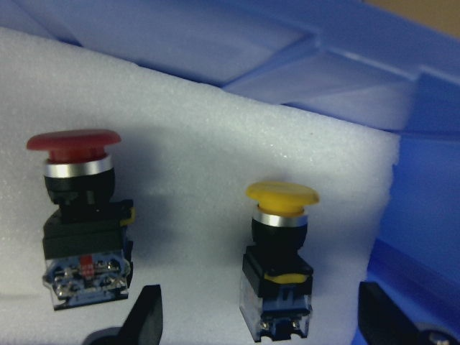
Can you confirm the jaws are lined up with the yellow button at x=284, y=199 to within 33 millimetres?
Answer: No
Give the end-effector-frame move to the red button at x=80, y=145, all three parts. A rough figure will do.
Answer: Left: 77 millimetres; up: 71 millimetres; back: 10 millimetres
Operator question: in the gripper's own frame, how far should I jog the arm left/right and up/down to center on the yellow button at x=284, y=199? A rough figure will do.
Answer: Right: 14 millimetres; up: 44 millimetres
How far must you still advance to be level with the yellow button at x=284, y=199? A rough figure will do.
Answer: Roughly 11 millimetres
